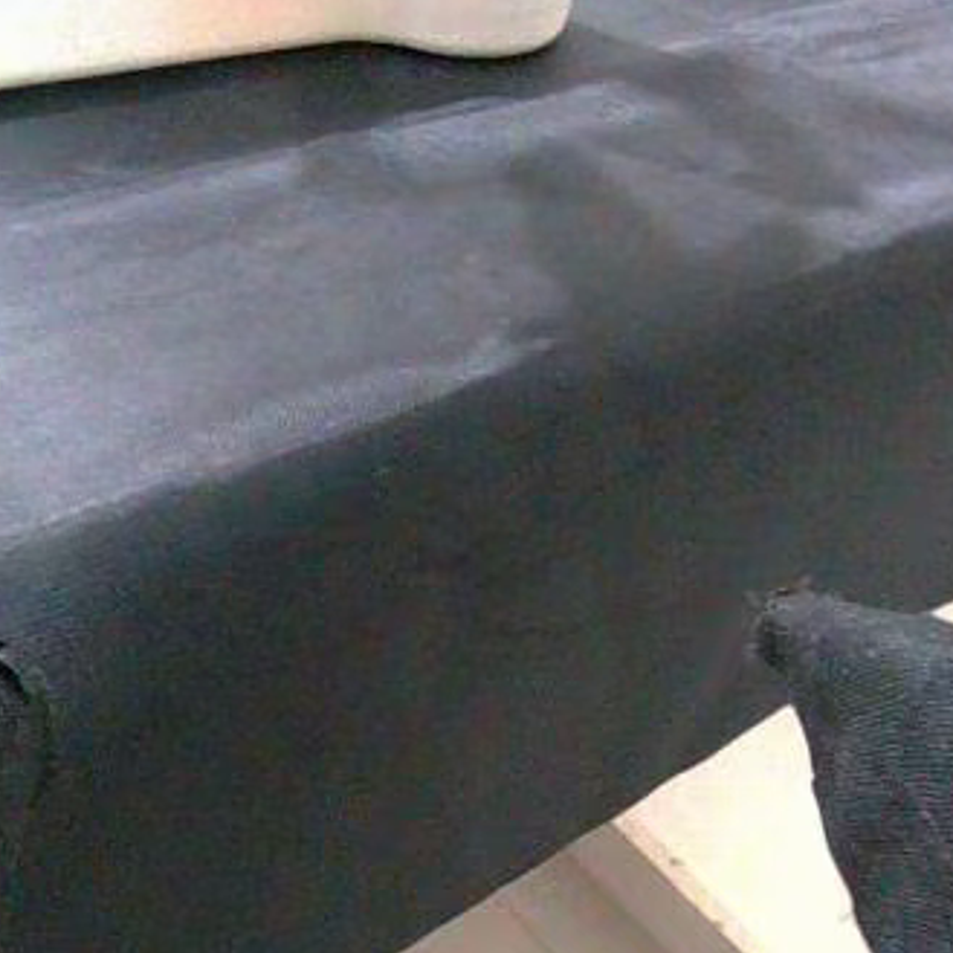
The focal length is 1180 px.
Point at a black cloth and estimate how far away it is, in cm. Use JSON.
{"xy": [366, 412], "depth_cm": 17.2}
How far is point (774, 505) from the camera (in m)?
0.229
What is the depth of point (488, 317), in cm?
19.2
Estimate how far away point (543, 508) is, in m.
0.191
